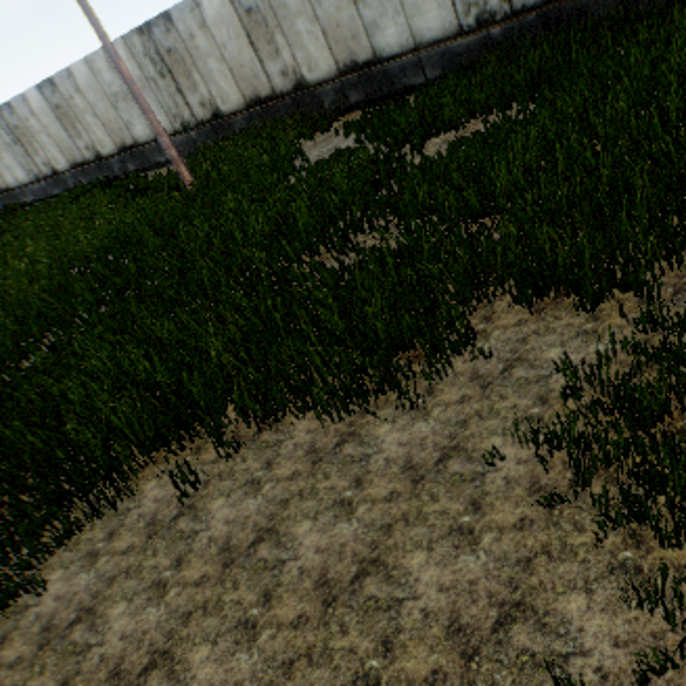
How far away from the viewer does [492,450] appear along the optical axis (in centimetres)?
409

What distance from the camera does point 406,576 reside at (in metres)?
3.74

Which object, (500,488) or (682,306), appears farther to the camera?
(682,306)

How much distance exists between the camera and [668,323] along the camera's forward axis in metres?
4.43

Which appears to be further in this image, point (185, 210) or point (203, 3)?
point (203, 3)

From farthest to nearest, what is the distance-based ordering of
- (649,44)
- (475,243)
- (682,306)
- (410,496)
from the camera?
(649,44) → (475,243) → (682,306) → (410,496)

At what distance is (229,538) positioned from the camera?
4.80 meters

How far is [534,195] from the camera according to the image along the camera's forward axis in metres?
6.82

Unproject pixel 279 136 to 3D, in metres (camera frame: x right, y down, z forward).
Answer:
(-1.46, -4.93, 16.97)

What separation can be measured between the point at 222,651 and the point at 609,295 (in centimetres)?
384

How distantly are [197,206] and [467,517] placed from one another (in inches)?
430

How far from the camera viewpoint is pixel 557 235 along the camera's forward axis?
5742 mm

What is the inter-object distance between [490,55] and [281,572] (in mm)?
12555

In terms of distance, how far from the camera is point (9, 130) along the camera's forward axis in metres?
28.6

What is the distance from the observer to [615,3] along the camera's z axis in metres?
12.1

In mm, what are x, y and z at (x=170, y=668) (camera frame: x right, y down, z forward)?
(-1015, 1954, 3987)

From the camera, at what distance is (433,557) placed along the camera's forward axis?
3766 mm

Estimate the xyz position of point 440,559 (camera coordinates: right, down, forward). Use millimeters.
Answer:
(568, 1255, 3729)

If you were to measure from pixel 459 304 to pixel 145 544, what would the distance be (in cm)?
320

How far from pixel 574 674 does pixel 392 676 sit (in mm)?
914

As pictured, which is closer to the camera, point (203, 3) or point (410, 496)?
point (410, 496)

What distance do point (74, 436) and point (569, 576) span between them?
196 inches

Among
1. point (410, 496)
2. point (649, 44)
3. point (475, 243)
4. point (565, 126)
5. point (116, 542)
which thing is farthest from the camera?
point (649, 44)
